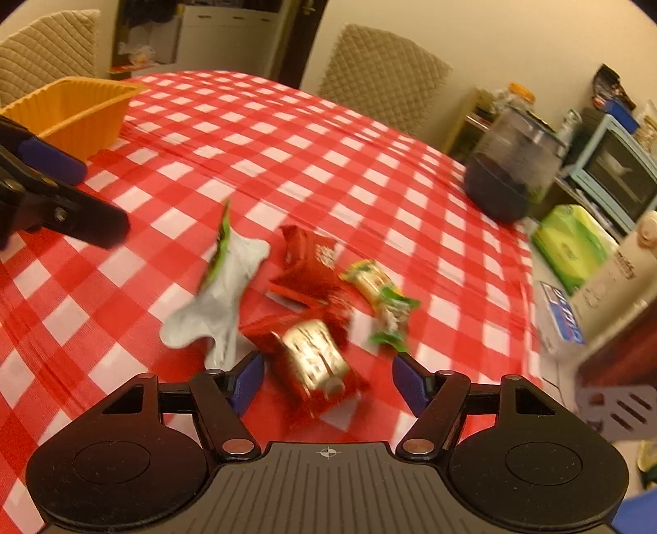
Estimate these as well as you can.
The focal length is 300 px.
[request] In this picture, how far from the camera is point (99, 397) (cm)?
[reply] About 11.9 centimetres
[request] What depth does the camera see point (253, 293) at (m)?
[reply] About 0.195 metres
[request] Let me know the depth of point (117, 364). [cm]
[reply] About 13.4 centimetres
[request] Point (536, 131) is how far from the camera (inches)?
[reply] About 12.2 inches
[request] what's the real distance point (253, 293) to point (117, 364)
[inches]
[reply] About 3.8 inches
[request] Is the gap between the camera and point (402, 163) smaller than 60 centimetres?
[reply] Yes
